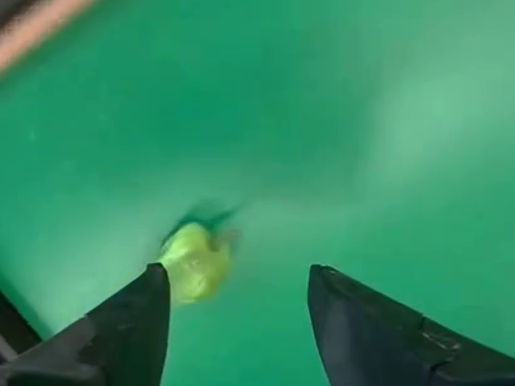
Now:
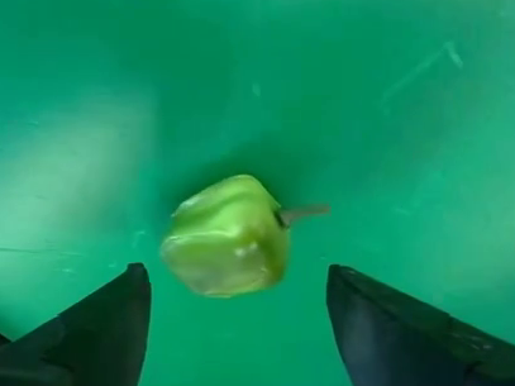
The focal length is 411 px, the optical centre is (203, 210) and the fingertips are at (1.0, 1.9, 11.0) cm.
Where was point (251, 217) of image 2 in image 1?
[190, 245]
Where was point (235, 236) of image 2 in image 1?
[182, 257]
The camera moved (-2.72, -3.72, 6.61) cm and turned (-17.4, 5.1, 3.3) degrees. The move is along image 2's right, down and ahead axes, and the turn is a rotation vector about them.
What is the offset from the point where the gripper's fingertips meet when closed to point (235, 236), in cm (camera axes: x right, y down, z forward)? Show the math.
In image 1: (182, 257)
Lens distortion: small
With the camera's turn undone = (182, 257) rotated by (17.4, -5.1, -3.3) degrees = (143, 133)
Shift in y = 133 − 236 = -103 px
Pixels from centre = 133 − 210 = -77 px
Depth = (focal length × move down − pixels from centre × move ahead) / shift = (411 × (-3.72) − (-77) × 6.61) / (-103) = (-1528.92 − (-508.97)) / (-103) = -1019.95 / (-103) = 9.9 cm
Right of the camera = (x − centre x) × depth / focal length = (235 − 203) × 9.9 / 411 = 0.8 cm
Down from the camera = (y − centre y) × depth / focal length = (236 − 210) × 9.9 / 411 = 0.6 cm
Offset = (right, down, depth) − fingertips = (0.8, 0.6, 9.9) − (1.0, 1.9, 11.0) = (-0.2, -1.3, -1.1) cm
Would closing now pinch that exact spot? maybe
